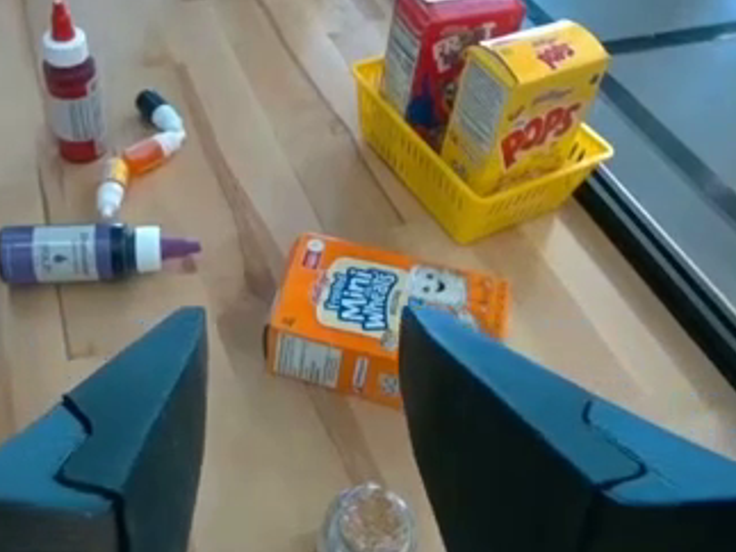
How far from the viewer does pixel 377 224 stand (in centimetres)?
50.6

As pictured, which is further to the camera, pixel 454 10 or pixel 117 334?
pixel 454 10

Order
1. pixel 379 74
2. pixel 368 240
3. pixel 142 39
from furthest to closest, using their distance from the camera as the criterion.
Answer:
pixel 142 39, pixel 379 74, pixel 368 240

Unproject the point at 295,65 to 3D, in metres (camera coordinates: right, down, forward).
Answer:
(-0.062, -0.177, 0.612)

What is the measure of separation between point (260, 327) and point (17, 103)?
27.9 cm

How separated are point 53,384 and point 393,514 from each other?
0.199 m

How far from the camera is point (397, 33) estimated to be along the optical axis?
482 millimetres

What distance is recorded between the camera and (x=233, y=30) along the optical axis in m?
0.633

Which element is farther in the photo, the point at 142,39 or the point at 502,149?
the point at 142,39

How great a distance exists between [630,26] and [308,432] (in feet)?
7.571

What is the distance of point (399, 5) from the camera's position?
1.553 ft

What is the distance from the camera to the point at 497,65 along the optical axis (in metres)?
0.422

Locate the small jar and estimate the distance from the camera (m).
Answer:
(365,541), 0.315 m

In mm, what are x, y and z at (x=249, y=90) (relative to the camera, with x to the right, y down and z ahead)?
(-95, -149, 581)

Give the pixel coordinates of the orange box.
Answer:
(383, 315)

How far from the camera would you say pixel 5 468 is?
0.194 feet

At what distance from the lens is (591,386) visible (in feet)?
1.475

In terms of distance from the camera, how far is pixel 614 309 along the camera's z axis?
489 millimetres

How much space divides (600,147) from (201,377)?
0.446 m
